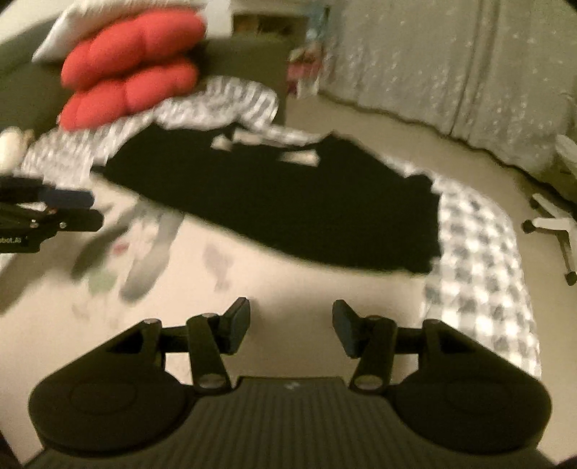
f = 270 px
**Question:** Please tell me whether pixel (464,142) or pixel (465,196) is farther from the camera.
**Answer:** pixel (464,142)

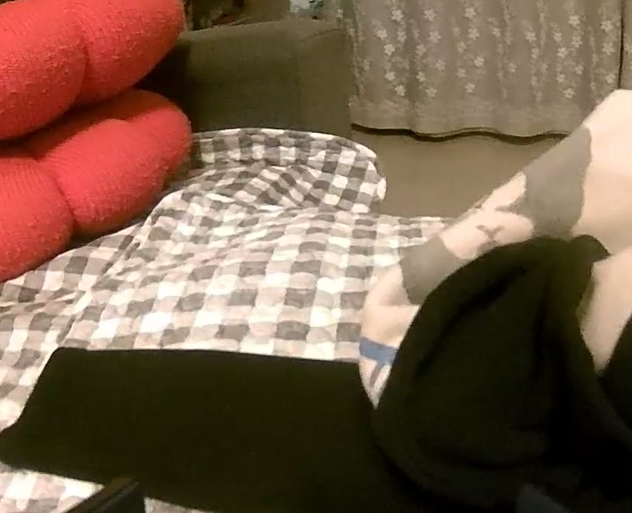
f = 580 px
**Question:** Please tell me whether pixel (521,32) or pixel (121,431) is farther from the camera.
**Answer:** pixel (521,32)

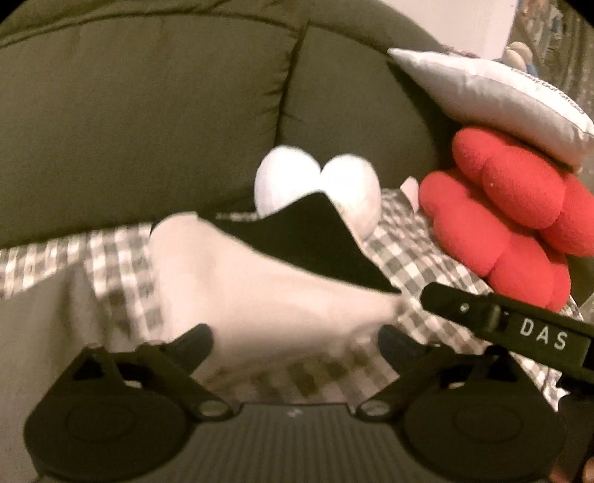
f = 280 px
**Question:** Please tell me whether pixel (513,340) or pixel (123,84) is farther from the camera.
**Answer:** pixel (123,84)

